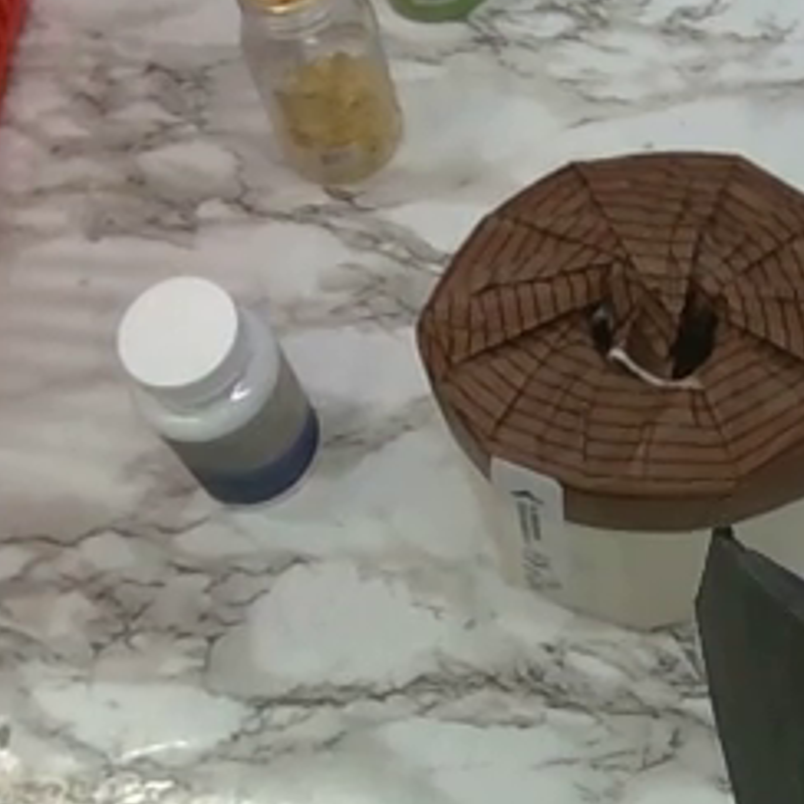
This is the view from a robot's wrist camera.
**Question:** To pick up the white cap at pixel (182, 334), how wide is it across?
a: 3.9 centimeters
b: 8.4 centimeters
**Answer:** a

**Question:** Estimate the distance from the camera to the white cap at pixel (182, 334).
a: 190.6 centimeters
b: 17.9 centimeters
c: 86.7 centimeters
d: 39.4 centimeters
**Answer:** d

